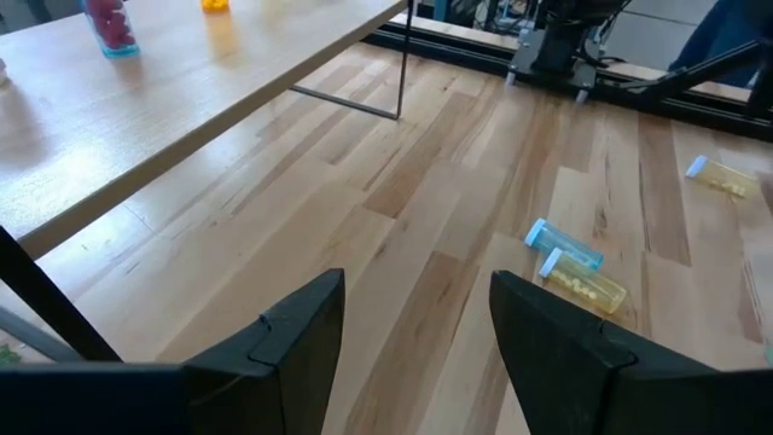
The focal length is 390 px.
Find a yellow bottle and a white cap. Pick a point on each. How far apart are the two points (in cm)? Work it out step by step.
Yellow bottle: at (581, 279), depth ~ 32.6 cm
White cap: at (540, 222), depth ~ 35.1 cm
Gap in the image plane ~ 5.4 cm
Depth gap = 35.1 - 32.6 = 2.5 cm
Distance = sqrt(gap in the image plane**2 + depth gap**2) = sqrt(5.4**2 + 2.5**2) = 6.0 cm
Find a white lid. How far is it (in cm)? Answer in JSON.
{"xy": [546, 270], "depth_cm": 32.2}
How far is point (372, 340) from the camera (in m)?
0.280
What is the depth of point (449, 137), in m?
0.478
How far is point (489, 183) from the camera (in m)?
0.418
